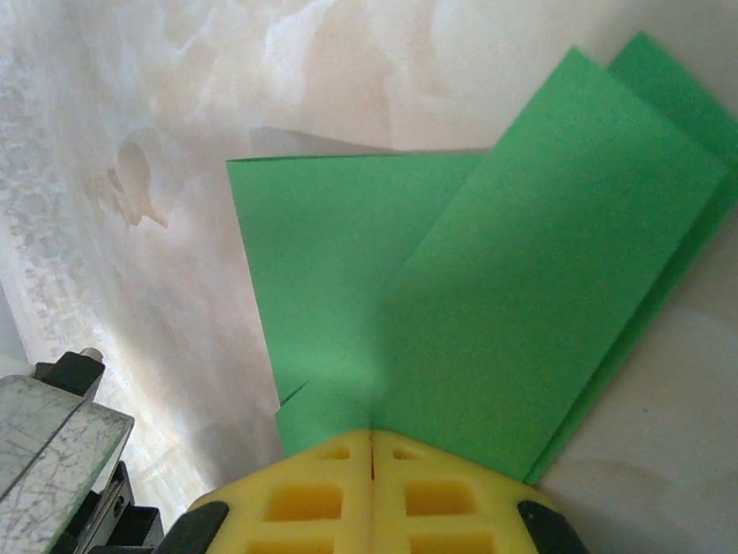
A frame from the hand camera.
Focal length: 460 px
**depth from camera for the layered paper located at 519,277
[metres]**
0.058 m

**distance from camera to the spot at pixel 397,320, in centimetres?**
7.3 cm

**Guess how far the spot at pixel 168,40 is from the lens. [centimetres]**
10.6 cm

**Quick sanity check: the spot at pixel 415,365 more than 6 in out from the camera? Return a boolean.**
False

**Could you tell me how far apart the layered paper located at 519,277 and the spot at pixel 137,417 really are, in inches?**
9.4 in

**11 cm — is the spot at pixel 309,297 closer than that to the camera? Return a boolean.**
True

